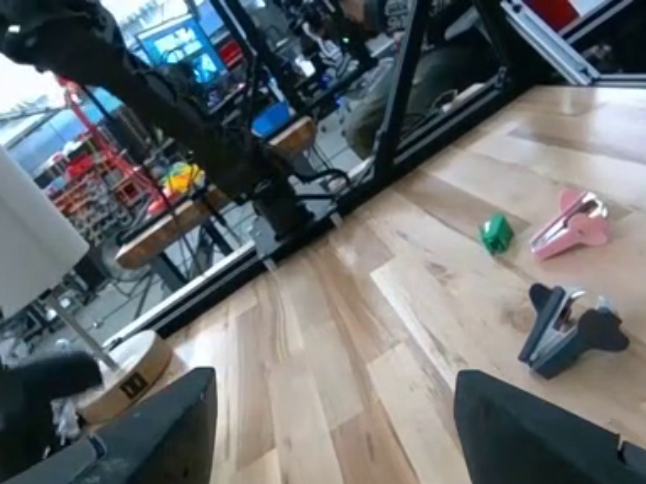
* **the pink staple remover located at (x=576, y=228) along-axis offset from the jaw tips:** 11.1 in.
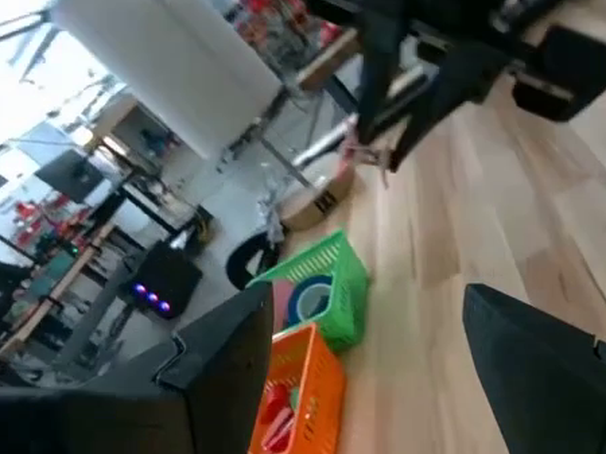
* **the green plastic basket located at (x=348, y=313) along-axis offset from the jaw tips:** 10.0 in.
